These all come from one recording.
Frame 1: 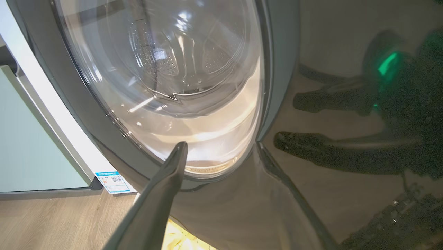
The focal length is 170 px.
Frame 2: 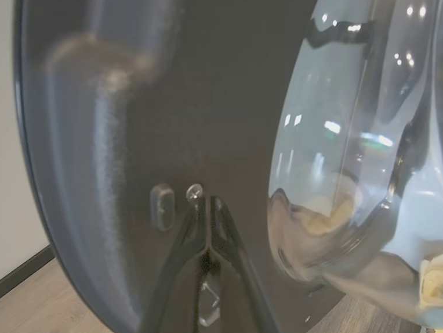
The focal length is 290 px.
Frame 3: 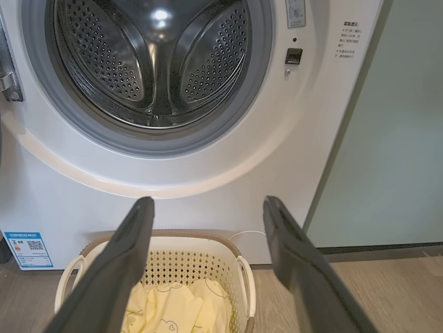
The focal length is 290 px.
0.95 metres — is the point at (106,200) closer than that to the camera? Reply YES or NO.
YES.
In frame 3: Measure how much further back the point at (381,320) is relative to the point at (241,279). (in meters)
Around 0.122 metres.
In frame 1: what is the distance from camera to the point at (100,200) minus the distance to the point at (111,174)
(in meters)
Around 0.083 metres.
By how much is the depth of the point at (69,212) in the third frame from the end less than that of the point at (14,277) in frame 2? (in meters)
0.162 metres.
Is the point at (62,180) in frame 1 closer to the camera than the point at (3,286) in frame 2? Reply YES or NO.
YES.
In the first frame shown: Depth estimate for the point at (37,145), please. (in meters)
Around 0.395 metres.
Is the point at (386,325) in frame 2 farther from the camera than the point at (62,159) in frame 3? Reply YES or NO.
YES.
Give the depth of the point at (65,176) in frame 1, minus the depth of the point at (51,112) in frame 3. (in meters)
0.070 metres.
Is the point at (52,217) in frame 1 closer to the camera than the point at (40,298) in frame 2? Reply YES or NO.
YES.
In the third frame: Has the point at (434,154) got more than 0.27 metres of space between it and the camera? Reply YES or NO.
YES.
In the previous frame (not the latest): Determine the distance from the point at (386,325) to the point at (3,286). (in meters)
Around 0.869 metres.
